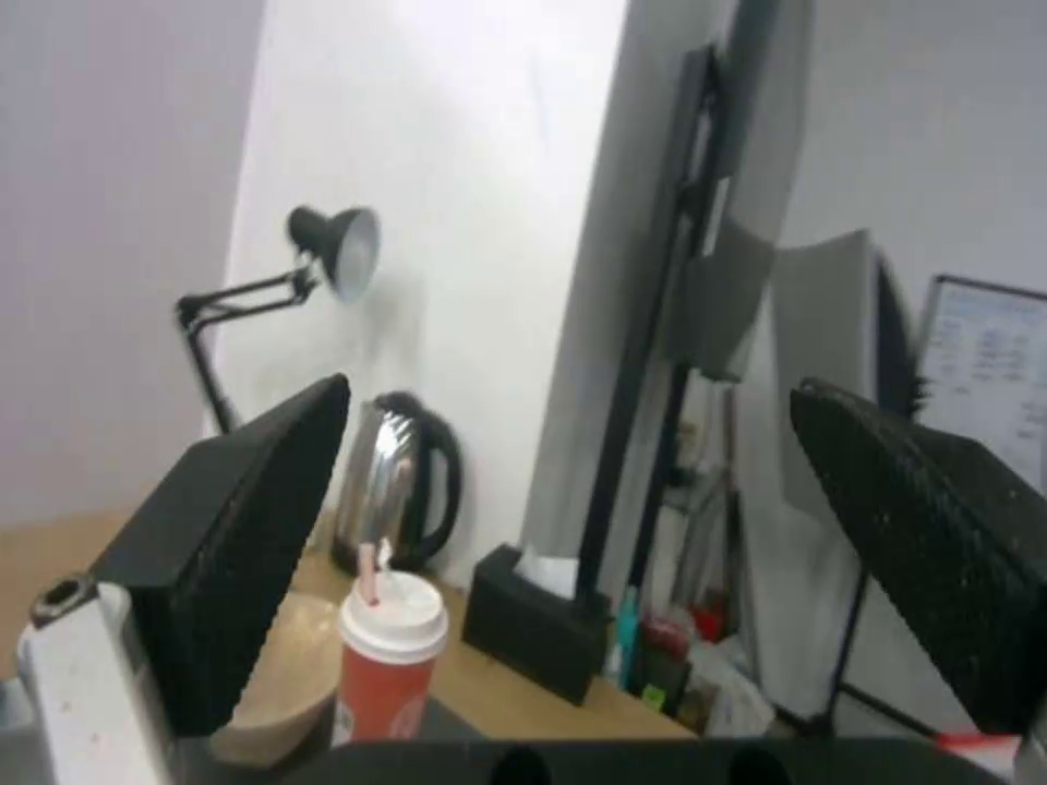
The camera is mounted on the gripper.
Query: Please tell me the depth of the cup lid as seen from the camera. Give it in cm.
Result: 40.7
Query: Please tell me the depth of the bowl as seen from the camera. Give it in cm.
Result: 59.2
Query: Could you tell me how long the cup lid is in the real world (cm)?
Result: 8.4
Query: Straight-line distance, the cup lid at (398,630) to the bowl at (292,683) (cm)?
Result: 26.9
